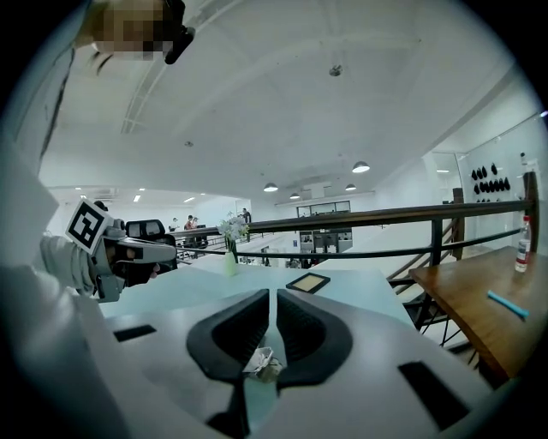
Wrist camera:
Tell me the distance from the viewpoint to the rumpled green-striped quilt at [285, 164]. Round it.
There isn't a rumpled green-striped quilt in this view.

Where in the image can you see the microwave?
I can't answer that: there isn't a microwave in the photo.

